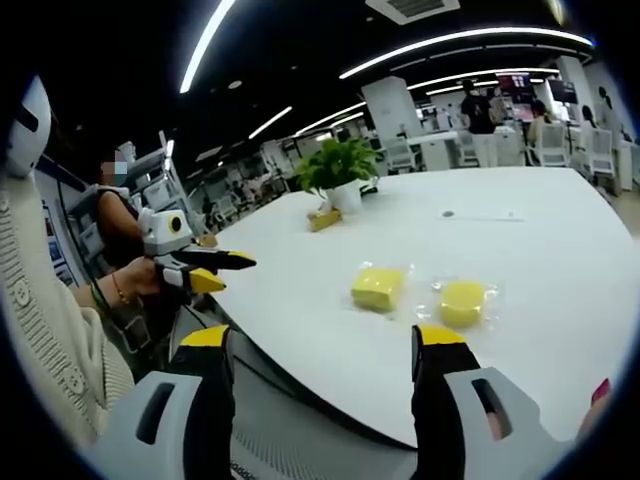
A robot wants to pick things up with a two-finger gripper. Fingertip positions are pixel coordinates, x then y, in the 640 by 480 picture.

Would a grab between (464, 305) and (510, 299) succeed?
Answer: No

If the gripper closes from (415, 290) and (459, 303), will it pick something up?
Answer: No

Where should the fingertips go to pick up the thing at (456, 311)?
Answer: [[436, 306], [486, 307]]

